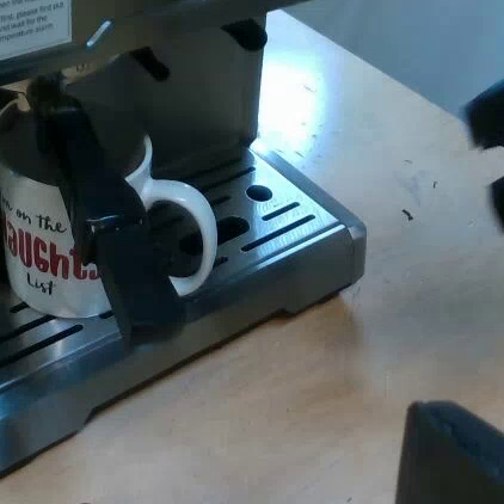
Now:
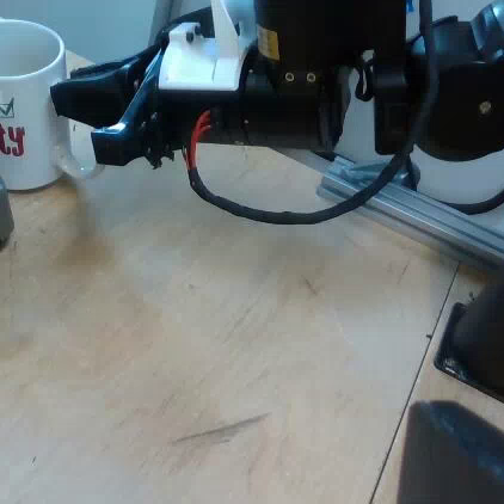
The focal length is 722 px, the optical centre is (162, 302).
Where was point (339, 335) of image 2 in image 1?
out of view
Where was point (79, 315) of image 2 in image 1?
[412, 373]
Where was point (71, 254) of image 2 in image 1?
[412, 310]
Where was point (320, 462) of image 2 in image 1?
out of view
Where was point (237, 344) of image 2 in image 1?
out of view
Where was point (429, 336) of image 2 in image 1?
out of view
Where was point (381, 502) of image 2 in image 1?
out of view
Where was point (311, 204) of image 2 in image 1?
out of view
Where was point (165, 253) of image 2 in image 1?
out of view
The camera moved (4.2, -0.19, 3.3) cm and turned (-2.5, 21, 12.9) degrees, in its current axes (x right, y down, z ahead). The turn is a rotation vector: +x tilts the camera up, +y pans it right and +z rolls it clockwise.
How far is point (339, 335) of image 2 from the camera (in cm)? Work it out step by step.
Same point in image 1: out of view, so can't triangulate
Estimated depth: about 51.7 cm
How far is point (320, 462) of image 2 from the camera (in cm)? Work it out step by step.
Same point in image 1: out of view, so can't triangulate
Estimated depth: about 43.6 cm
